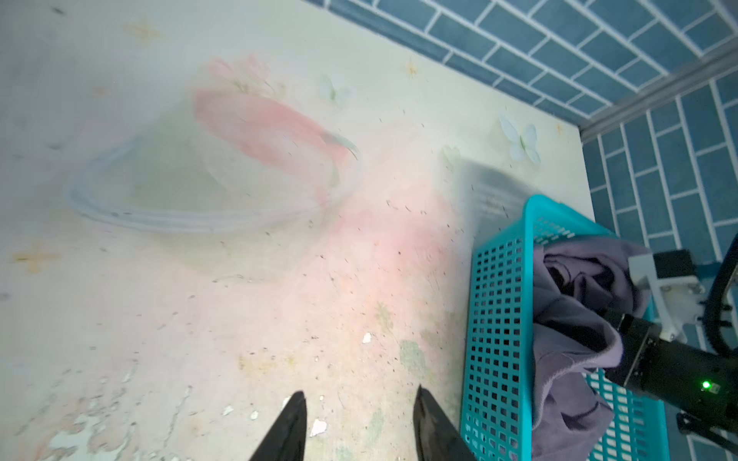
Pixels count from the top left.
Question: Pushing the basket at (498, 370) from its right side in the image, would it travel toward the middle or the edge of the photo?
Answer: The middle

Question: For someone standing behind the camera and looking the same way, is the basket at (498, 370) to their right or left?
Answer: Right

